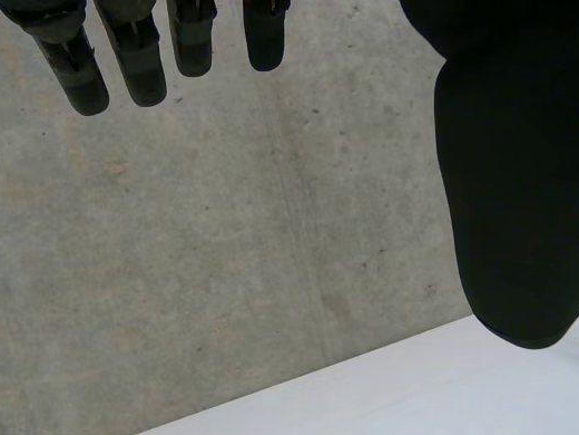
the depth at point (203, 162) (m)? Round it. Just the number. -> 0.69
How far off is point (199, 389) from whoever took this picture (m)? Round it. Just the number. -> 0.70
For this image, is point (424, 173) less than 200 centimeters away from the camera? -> Yes
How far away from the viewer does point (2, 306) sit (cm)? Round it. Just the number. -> 63
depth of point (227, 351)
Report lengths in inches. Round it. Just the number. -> 28
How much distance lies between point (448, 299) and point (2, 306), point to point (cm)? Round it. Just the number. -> 74
